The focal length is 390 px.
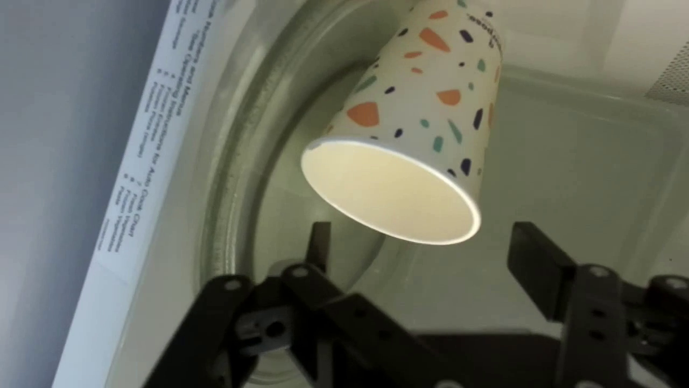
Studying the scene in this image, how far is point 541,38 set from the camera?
0.306m

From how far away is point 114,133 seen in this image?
16.9 centimetres

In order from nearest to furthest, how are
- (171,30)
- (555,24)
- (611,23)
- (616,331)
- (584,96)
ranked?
(616,331), (171,30), (611,23), (555,24), (584,96)

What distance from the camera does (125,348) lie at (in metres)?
0.161

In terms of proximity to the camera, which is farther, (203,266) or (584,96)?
(584,96)

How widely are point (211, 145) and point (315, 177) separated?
0.058 meters

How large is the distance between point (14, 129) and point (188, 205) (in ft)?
0.211

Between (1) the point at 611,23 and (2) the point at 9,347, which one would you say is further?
(1) the point at 611,23

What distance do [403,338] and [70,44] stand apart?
15.6 centimetres

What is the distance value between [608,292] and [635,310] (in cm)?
1.3

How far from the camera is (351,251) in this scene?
303mm

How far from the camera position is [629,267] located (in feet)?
1.068

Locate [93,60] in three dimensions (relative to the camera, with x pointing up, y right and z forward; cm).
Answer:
(5.3, -9.9, 15.3)

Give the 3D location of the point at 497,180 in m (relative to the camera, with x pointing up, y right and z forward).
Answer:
(0.015, 0.149, 0.394)

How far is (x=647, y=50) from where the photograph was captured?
10.08 inches

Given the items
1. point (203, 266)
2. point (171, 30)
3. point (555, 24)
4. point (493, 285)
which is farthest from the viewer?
point (493, 285)

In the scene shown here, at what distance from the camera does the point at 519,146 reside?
38.3 cm

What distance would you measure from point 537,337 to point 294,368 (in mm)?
221

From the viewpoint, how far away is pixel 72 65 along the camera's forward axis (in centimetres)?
14.9

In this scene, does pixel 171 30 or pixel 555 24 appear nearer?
pixel 171 30

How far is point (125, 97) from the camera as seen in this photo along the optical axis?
0.549 ft

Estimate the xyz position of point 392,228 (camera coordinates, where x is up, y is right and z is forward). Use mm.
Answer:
(-18, 24, 213)

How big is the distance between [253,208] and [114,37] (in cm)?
9.0
